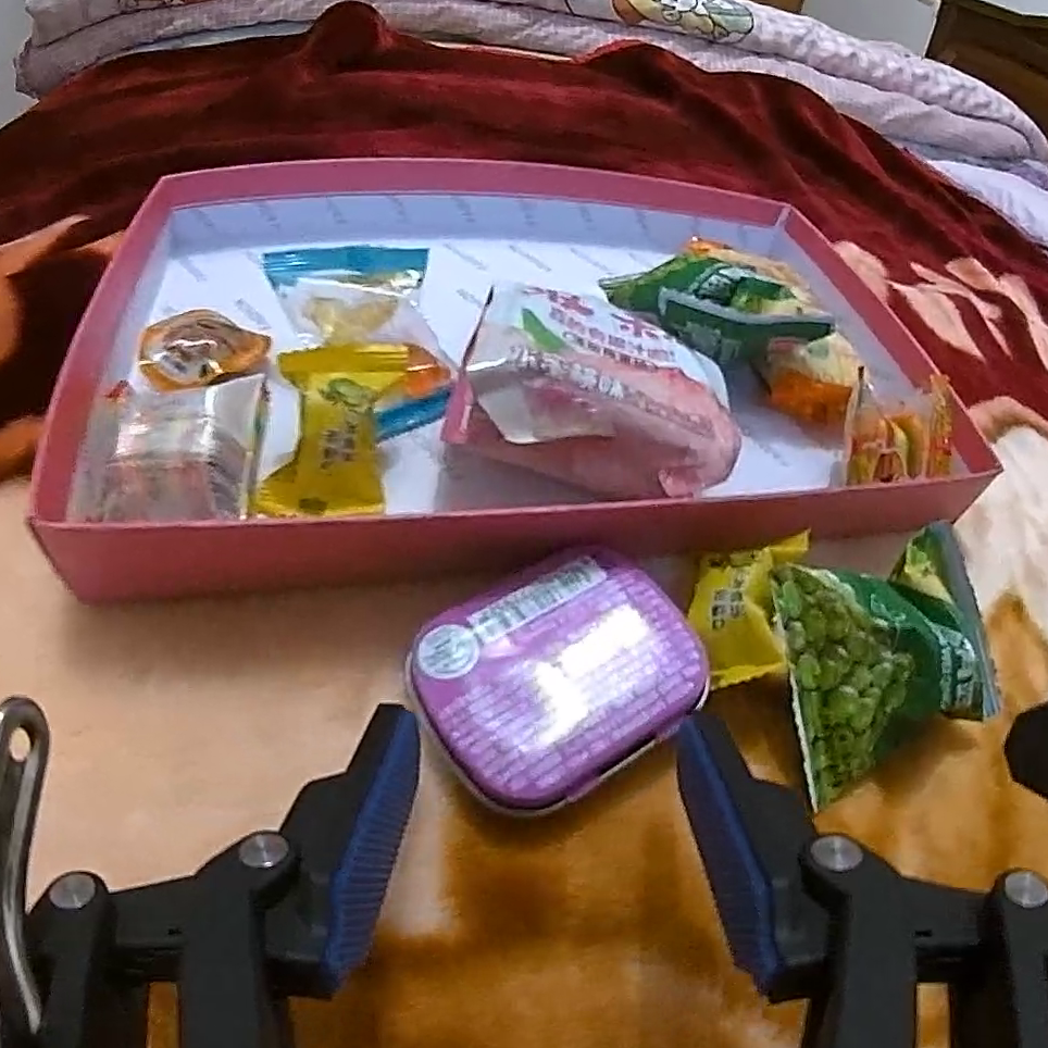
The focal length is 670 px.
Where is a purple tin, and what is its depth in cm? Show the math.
Position in the image: (556, 676)
Endpoints: (496, 586), (620, 767)
Apparent span = √((620 - 496)² + (767 - 586)²) = 219 px
True span ≈ 4.6 cm
Distance = focal length · true span / apparent span = 670 · 4.6 / 219 = 14.1 cm
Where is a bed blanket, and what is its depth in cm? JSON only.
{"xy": [156, 710], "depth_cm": 12.6}
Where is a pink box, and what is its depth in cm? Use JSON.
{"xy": [375, 552], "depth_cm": 14.0}
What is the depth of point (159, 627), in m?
0.137
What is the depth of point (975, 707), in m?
0.145
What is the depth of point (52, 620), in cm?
13.1
